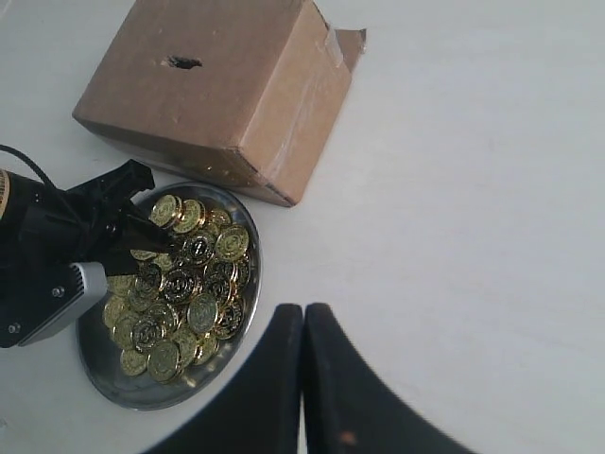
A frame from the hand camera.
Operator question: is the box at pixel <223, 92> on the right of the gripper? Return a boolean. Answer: false
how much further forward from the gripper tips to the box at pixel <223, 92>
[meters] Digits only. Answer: 0.258
